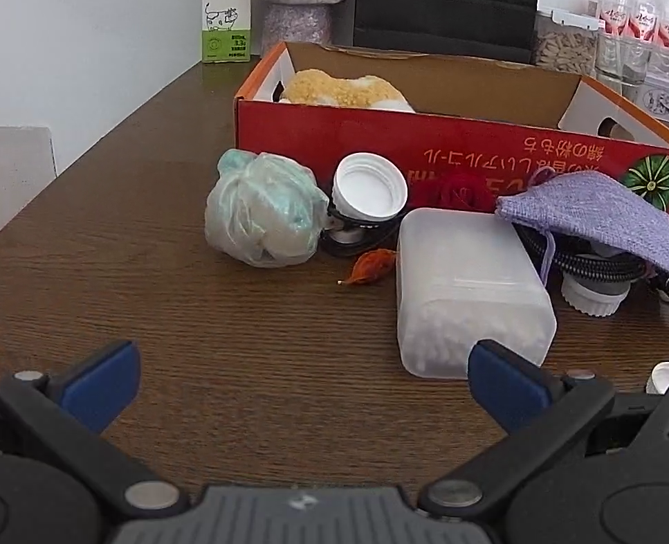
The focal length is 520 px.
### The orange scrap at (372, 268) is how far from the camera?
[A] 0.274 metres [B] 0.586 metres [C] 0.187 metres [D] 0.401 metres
A

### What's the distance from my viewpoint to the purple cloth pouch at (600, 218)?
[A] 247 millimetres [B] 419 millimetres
A

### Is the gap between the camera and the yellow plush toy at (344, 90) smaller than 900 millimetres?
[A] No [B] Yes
B

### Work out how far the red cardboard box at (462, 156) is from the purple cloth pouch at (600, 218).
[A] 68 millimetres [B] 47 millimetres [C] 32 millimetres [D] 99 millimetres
D

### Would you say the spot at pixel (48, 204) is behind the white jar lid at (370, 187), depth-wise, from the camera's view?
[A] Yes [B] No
A

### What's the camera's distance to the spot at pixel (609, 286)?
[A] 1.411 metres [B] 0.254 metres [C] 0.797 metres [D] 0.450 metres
B

